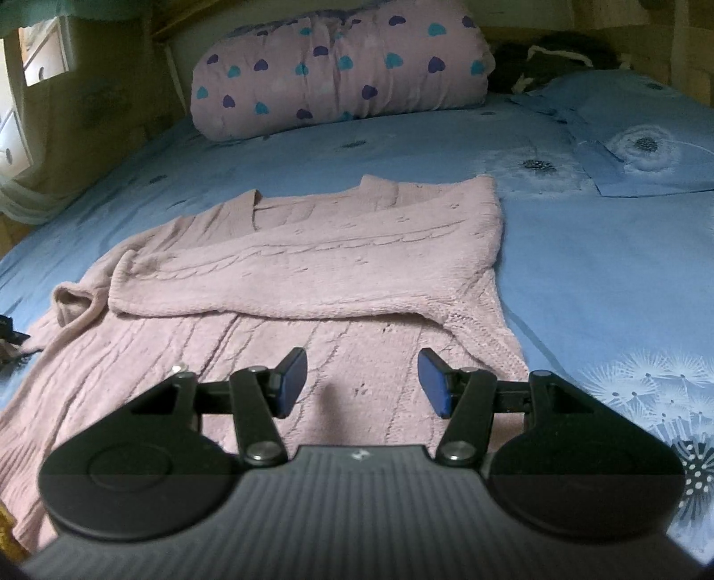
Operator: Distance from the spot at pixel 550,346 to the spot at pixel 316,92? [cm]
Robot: 81.5
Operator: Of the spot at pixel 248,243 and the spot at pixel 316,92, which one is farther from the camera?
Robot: spot at pixel 316,92
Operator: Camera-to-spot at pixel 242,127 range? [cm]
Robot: 85.7
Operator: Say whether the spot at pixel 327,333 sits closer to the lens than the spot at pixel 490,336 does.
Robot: No
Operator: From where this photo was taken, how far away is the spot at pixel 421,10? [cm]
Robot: 62.0
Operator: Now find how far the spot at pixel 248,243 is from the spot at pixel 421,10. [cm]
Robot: 75.0
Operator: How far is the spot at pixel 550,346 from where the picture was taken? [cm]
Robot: 17.2
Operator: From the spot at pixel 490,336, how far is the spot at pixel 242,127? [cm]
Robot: 93.4
